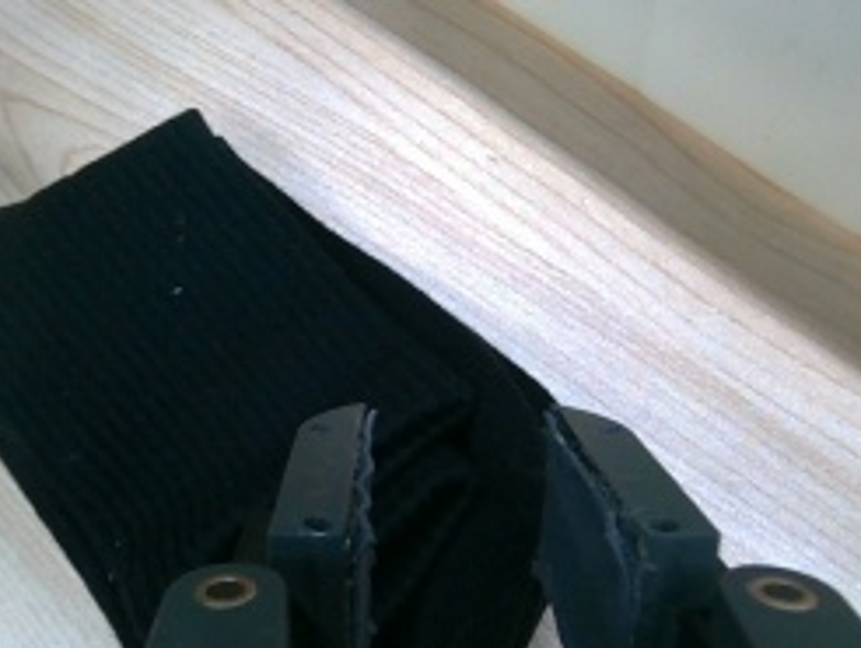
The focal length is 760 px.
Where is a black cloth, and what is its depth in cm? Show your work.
Location: (127, 324)
Edges: (99, 597), (368, 256)
Span in pixels = sqrt((368 - 99)^2 + (597 - 256)^2) = 434 px
True span ≈ 8.7 cm
Distance = focal length * true span / span in pixels = 760 * 8.7 / 434 = 15.2 cm
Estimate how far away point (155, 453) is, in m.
0.148
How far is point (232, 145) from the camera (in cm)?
18.8
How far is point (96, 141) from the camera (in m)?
0.195
